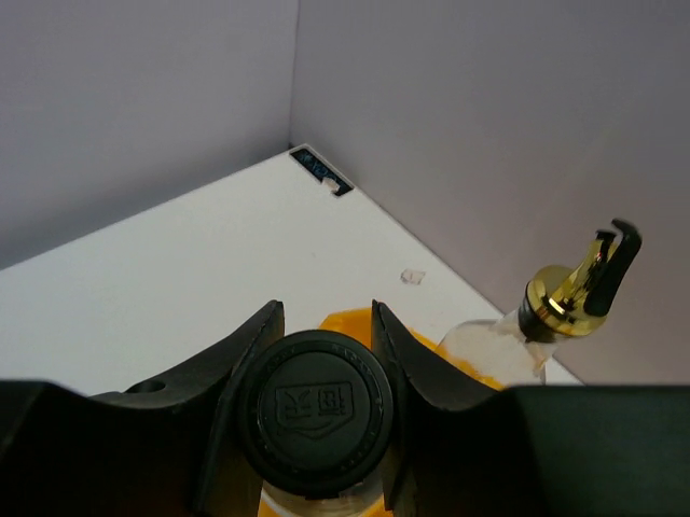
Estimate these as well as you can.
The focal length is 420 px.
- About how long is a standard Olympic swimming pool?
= 50 metres
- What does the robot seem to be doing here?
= Gripping a bottle by its cap
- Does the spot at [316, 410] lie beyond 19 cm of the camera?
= No.
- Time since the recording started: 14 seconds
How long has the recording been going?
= The recording has been going for 14 seconds.
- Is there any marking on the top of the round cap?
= Yes, there is a raised emblem on top of the cap.
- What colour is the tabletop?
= The tabletop is white.
